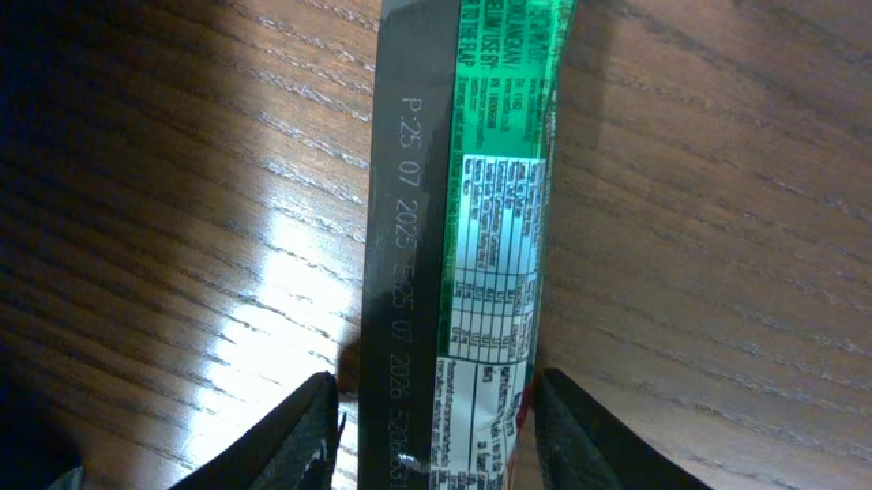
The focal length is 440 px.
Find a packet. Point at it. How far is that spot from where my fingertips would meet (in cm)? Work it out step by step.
Where the fingertips would meet: at (431, 405), depth ≈ 9.5 cm
Packet: at (470, 52), depth ≈ 6.4 cm
Forward = object depth - fingertip depth = 6.4 - 9.5 = -3.1 cm
Right of the fingertips ≈ 0.6 cm
Down from the fingertips ≈ -6.3 cm
Distance = √(forward² + right² + down²) = √((-3.1)² + 0.6² + (-6.3)²) = 7.0 cm
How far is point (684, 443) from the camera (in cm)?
9.9
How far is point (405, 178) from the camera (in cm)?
6.8
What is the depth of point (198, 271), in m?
0.099
